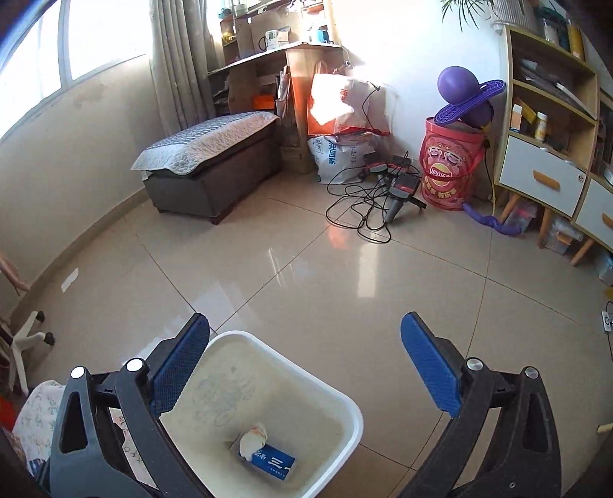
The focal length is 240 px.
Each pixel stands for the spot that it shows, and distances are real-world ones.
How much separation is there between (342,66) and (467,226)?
97.0 centimetres

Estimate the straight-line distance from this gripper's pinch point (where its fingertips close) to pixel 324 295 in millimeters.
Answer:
517

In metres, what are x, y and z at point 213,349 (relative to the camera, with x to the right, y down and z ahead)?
(-0.123, 0.131, 0.275)

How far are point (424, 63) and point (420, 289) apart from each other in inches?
37.67

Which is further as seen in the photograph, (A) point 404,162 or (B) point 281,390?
(A) point 404,162

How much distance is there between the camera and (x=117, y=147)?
1075 millimetres

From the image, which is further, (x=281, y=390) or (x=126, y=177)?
(x=126, y=177)

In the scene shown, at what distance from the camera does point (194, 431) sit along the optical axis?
0.265 metres

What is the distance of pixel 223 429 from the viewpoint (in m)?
0.325

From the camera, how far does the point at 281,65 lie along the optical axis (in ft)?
3.791

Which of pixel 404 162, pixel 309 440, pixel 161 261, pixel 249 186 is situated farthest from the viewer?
pixel 249 186

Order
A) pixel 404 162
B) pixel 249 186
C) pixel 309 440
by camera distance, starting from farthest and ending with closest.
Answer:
pixel 249 186 > pixel 404 162 > pixel 309 440

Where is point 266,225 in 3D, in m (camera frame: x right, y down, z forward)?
(-0.159, -0.098, 0.914)

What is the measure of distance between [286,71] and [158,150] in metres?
0.680

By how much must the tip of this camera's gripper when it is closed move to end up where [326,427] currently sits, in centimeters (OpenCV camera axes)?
(3.6, 29.5, 22.2)

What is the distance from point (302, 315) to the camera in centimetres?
59.8

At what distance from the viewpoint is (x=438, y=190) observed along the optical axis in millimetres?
824

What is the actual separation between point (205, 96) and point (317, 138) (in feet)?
2.900

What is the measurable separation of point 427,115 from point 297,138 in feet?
2.150

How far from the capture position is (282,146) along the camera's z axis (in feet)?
3.894

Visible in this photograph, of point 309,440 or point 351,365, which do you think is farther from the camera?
point 351,365

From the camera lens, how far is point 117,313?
2.147 ft

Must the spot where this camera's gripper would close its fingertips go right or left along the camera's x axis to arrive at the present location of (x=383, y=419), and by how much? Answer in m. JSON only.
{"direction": "right", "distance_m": 0.156}

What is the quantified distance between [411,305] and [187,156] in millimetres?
880

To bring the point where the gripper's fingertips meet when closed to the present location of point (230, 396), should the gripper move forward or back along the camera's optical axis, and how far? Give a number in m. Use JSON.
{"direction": "forward", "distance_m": 0.199}

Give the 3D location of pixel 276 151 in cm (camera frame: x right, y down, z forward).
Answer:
(-16.4, -53.3, 119.5)

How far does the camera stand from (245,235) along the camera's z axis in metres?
0.880
